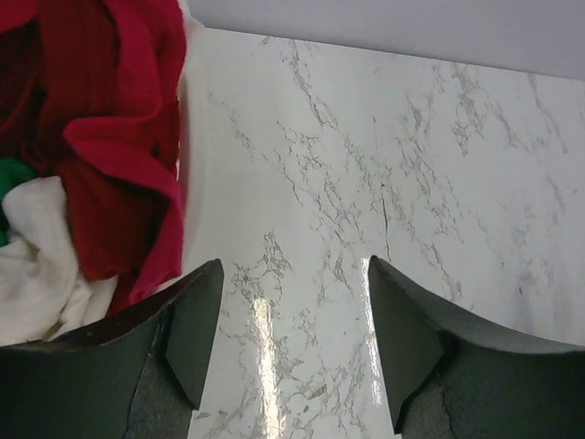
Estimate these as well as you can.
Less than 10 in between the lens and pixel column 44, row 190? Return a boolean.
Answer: True
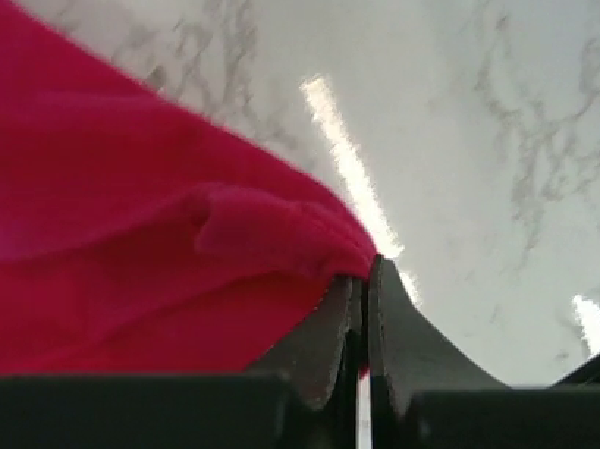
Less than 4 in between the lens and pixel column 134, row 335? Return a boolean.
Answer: False
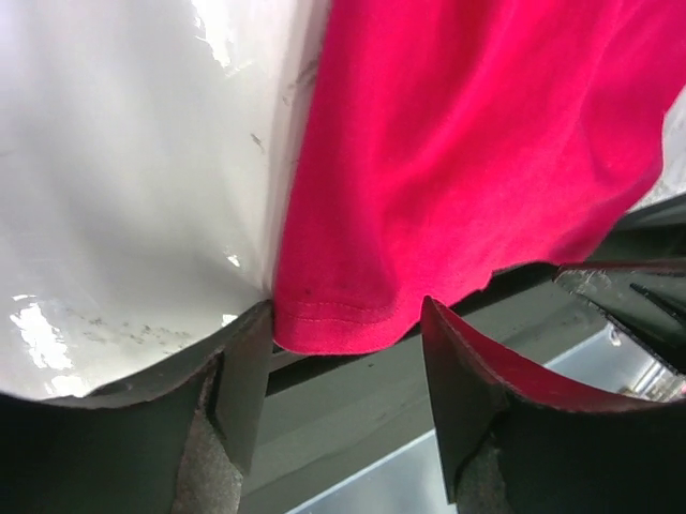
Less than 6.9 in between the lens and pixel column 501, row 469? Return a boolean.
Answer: True
